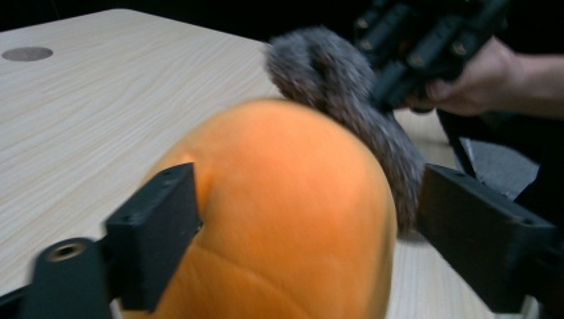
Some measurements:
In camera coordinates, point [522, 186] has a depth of 141.2 centimetres.
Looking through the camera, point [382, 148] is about 14.4 centimetres away.
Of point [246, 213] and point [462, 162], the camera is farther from point [462, 162].
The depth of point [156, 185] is 7.4 centimetres.
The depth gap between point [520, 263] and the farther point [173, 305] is 2.0 centimetres.
